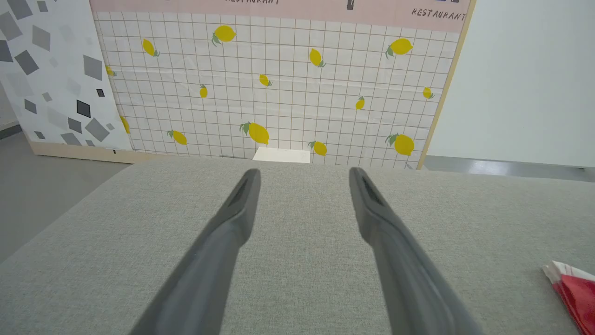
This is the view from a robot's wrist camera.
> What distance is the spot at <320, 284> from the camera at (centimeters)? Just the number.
20.6
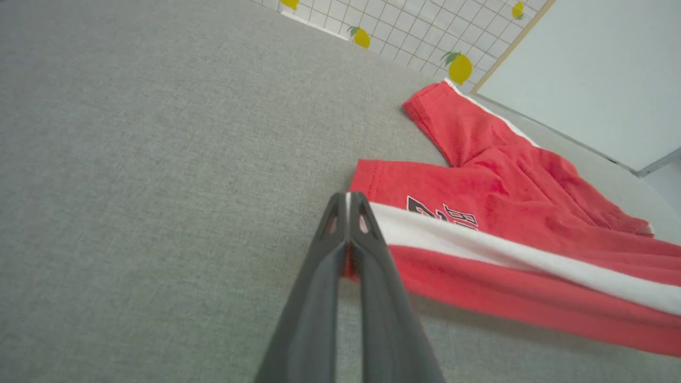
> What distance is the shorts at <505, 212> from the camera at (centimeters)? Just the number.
22.1
